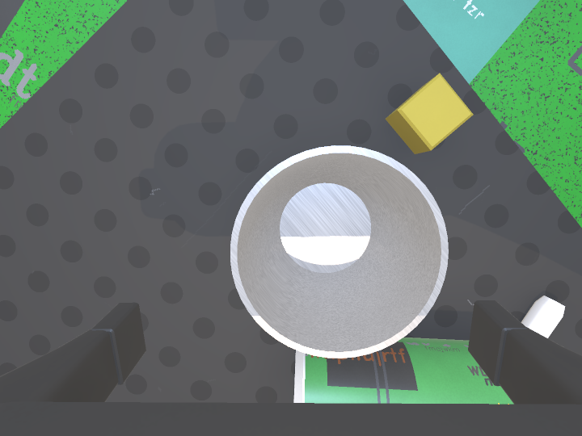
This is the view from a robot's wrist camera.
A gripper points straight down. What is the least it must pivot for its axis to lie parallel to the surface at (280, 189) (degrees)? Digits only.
14

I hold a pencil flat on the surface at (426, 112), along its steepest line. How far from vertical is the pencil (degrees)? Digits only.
90

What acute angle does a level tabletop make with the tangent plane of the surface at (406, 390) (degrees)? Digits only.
40

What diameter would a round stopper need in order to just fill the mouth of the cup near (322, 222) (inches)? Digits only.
3

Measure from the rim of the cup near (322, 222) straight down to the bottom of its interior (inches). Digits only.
3

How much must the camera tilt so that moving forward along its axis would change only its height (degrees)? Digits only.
7

